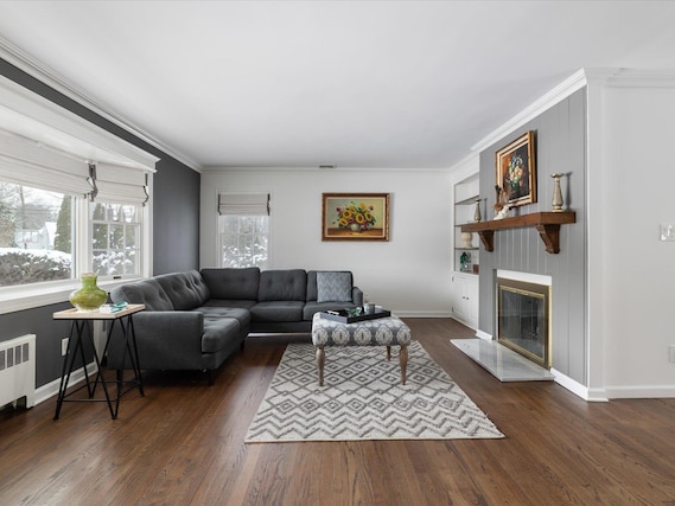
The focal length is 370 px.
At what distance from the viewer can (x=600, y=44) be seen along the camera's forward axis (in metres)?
2.38

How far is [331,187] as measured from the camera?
599 cm

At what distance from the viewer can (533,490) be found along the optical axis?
1735 mm

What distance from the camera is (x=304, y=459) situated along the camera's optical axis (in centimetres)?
201

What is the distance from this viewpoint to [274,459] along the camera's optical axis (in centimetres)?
201

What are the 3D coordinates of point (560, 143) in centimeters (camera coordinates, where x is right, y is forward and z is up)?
(189, 307, 92)

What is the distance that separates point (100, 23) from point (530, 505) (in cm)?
337

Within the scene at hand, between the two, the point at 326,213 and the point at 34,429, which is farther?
the point at 326,213

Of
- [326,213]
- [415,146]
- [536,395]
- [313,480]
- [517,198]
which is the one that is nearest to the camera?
[313,480]

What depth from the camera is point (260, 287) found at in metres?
5.09

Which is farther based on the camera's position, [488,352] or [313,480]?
[488,352]

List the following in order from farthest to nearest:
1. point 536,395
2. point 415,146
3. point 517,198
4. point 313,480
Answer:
point 415,146
point 517,198
point 536,395
point 313,480

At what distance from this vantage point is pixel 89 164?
11.5ft

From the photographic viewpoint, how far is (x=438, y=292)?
6.03 metres

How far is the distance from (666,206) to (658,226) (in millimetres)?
165

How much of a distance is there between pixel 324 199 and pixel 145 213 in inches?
105

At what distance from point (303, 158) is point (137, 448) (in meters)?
4.12

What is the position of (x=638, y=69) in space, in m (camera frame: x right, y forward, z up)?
(2.27, 2.72, 1.38)

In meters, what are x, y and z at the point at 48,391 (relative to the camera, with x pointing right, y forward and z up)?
(-2.24, 2.87, -1.07)

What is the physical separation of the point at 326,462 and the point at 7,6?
3026 millimetres

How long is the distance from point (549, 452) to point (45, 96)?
13.6 feet

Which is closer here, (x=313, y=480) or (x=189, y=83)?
(x=313, y=480)

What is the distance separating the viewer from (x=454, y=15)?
2055 millimetres
